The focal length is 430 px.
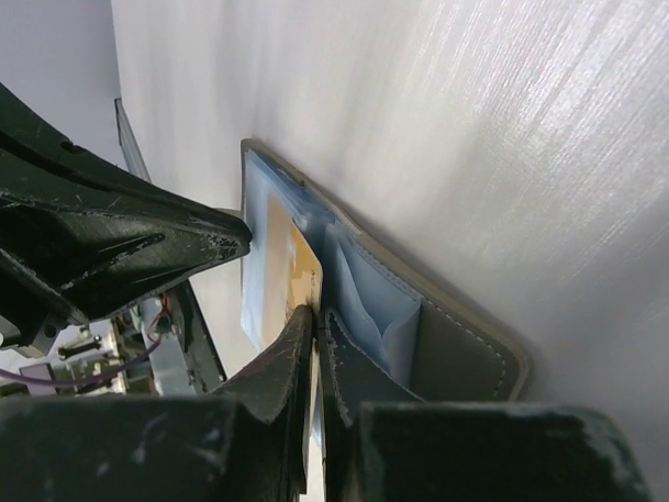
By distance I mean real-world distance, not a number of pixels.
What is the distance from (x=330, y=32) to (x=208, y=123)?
0.146 meters

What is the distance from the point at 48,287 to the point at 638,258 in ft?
0.648

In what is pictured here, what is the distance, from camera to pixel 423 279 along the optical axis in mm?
112

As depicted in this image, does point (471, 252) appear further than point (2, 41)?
No

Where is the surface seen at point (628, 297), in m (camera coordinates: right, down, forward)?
(0.049, 0.008, 0.071)

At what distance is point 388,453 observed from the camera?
3.1cm

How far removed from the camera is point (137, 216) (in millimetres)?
168

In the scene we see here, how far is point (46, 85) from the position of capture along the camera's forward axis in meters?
0.588

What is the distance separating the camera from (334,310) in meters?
0.135

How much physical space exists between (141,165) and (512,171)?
54.6 centimetres

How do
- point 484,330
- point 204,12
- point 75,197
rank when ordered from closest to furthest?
point 484,330
point 75,197
point 204,12

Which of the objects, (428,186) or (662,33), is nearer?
(662,33)

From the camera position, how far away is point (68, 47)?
569mm

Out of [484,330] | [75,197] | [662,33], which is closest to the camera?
[662,33]

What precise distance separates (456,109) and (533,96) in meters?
0.019

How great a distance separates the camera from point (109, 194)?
0.167 m

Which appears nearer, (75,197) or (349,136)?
(349,136)

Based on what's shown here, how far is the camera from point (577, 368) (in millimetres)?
81

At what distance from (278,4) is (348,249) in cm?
9.6

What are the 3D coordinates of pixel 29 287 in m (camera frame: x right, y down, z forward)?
(-0.127, 0.015, 0.176)

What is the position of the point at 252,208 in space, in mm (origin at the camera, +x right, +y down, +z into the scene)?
(-36, -19, 189)

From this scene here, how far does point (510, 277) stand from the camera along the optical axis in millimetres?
91
